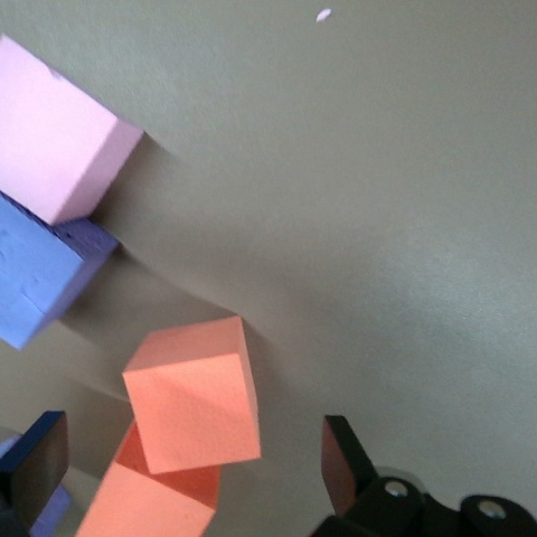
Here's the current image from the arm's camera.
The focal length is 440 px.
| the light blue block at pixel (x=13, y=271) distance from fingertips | 0.12 m |
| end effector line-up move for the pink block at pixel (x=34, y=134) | left by 0.08 m / up by 0.12 m |
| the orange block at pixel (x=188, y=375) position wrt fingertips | left by 0.01 m / up by 0.01 m / forward by 0.05 m |
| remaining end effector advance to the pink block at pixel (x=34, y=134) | 0.04 m |
